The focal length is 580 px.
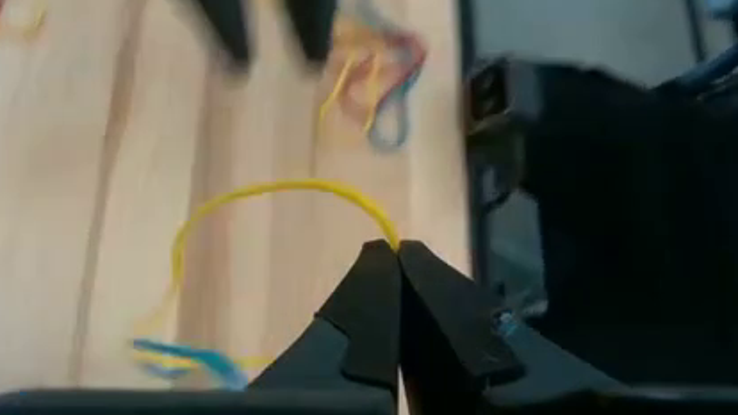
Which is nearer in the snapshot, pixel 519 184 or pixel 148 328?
pixel 148 328

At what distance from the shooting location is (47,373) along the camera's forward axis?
0.851 feet

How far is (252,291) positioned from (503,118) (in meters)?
0.19

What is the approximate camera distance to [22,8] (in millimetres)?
292

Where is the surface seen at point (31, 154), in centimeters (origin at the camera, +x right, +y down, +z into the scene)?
(-16.9, -2.7, 27.8)

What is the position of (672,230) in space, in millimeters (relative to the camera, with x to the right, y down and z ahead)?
(373, 28, 731)

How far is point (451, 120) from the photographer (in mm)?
413

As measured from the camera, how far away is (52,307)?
10.50 inches

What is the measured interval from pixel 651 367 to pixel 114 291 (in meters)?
0.68

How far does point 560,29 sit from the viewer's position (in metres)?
1.75

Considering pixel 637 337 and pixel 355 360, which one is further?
pixel 637 337

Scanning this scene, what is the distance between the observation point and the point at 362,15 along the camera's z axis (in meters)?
0.40

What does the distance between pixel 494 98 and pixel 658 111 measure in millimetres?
479

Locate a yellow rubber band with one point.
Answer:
[271, 195]

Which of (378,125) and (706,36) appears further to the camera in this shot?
(706,36)

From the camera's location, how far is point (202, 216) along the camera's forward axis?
1.021 feet

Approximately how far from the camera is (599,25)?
1852 mm

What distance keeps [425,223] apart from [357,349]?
315 millimetres
